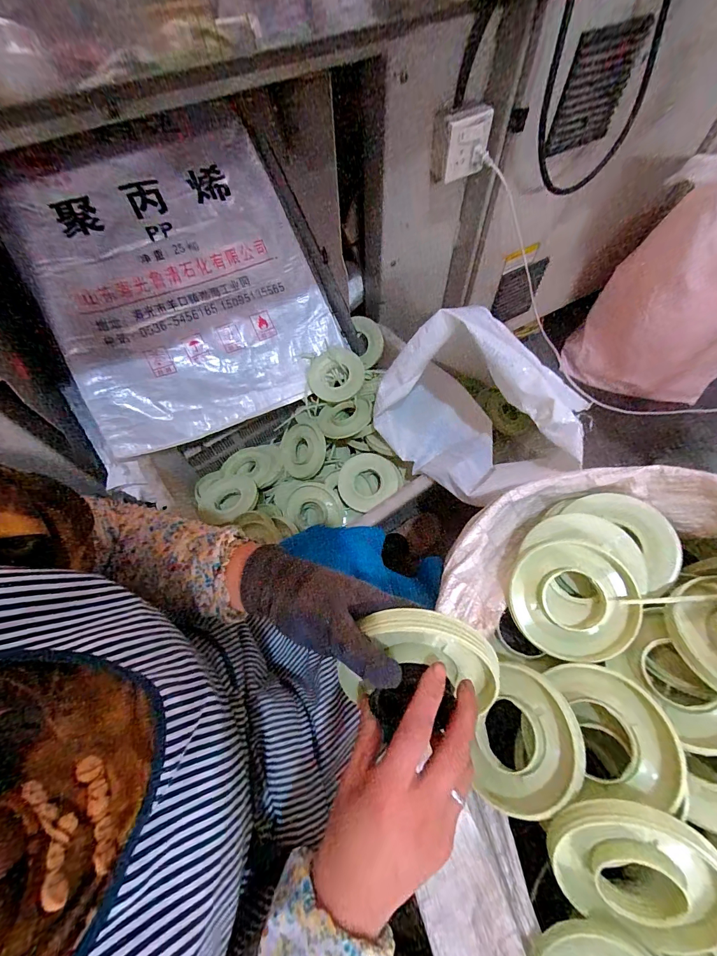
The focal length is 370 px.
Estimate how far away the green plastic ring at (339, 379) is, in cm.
87.1
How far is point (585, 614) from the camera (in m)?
0.41
